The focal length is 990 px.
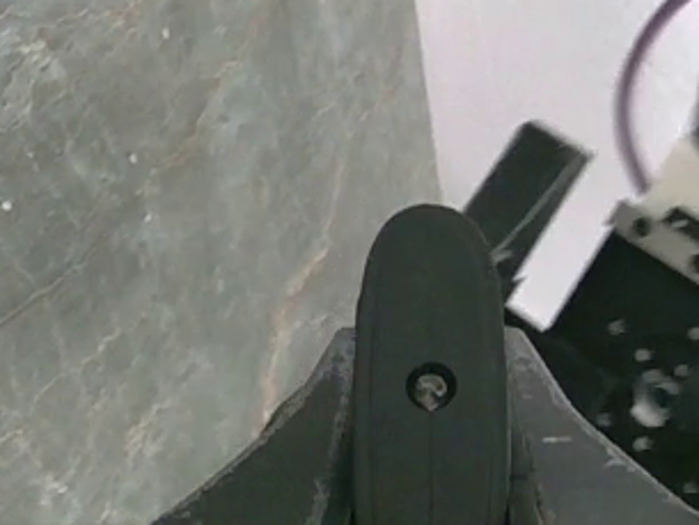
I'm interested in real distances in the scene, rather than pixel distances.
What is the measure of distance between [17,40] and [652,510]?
0.946 ft

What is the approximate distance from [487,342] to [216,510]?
0.030m

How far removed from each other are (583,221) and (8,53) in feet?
1.791

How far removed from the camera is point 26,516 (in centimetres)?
32.4

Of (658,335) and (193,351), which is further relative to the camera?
(193,351)

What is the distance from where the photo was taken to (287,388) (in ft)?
1.654

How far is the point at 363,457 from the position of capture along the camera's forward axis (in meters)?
0.091

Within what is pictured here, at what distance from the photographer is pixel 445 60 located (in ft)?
2.492

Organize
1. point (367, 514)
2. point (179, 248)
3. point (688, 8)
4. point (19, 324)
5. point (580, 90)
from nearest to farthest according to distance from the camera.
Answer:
point (367, 514), point (19, 324), point (179, 248), point (688, 8), point (580, 90)

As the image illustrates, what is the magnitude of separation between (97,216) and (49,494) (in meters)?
0.095

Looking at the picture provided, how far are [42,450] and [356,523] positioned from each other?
0.267 m

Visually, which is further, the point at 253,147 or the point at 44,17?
the point at 253,147

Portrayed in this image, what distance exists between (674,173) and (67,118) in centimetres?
20.2

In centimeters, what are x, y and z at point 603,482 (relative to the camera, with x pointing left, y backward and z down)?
(-2.2, -8.6, 1.9)

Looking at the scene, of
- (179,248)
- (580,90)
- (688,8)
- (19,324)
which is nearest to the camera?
(19,324)

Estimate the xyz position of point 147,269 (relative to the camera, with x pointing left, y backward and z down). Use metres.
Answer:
(0.076, -0.388, 0.002)

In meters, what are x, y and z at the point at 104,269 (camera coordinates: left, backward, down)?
(0.086, -0.363, 0.002)

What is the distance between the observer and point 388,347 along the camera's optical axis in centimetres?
9.6

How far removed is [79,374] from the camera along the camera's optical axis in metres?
0.349

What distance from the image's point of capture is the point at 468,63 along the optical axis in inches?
29.70

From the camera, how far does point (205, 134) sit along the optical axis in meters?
0.432

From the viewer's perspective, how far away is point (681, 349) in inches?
10.66
